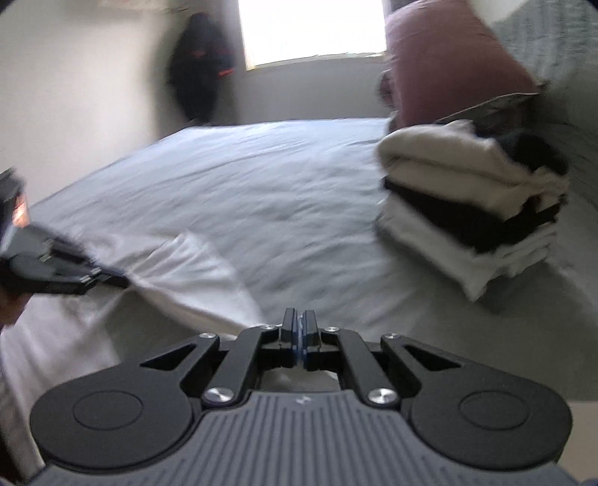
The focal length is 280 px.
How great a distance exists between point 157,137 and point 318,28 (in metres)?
1.80

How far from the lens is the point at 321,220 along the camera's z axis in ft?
1.30

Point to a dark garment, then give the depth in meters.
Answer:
[197,67], 2.004 meters

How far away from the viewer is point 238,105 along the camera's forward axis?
249.0 cm

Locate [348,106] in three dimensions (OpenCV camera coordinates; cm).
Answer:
(40.5, -122.7, 217.1)

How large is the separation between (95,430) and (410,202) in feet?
0.97

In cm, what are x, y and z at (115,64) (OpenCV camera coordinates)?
(-154.1, -152.4, 153.1)

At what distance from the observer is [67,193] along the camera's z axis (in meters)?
0.90

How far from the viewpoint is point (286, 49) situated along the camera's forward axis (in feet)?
7.13

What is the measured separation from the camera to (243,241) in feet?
1.21

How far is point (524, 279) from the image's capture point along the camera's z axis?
0.23m

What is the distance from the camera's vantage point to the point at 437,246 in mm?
242

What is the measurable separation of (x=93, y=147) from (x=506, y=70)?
95.28 inches

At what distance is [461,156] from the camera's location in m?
0.19

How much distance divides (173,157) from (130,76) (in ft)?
5.32

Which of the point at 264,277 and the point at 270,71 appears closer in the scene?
the point at 264,277

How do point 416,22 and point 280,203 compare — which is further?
point 416,22

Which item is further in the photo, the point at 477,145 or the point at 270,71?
the point at 270,71

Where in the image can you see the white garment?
[179,272]
